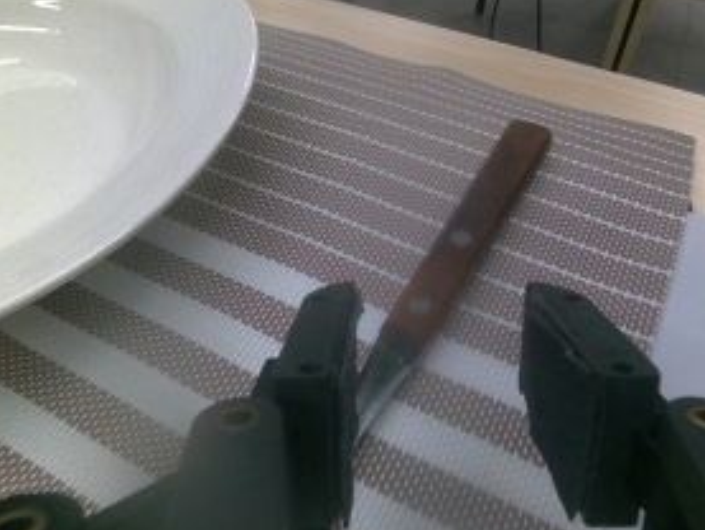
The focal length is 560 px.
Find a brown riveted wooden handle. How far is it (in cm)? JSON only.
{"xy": [426, 299], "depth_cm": 15.0}
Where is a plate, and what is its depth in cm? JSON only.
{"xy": [49, 100], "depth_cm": 20.9}
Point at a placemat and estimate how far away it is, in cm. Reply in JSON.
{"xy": [52, 401], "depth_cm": 14.2}
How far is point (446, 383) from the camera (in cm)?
14.3
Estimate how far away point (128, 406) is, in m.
0.141
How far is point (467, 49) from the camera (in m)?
0.272
